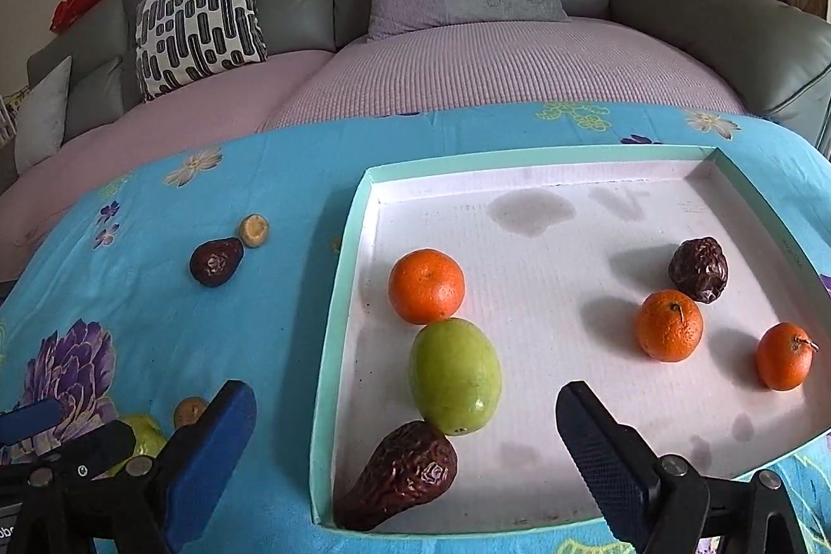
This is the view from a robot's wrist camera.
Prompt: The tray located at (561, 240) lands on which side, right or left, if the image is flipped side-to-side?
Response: left

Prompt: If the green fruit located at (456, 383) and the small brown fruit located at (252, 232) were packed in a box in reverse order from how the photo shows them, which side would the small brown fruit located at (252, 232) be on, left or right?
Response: right

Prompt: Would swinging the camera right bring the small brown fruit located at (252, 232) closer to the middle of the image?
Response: no

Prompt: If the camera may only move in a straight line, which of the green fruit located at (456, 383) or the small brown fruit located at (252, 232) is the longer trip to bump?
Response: the small brown fruit

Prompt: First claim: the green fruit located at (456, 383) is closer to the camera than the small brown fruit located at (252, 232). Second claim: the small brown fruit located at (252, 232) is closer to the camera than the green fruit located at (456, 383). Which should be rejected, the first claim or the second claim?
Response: the second claim

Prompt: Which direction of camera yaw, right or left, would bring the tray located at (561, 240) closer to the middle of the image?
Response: right

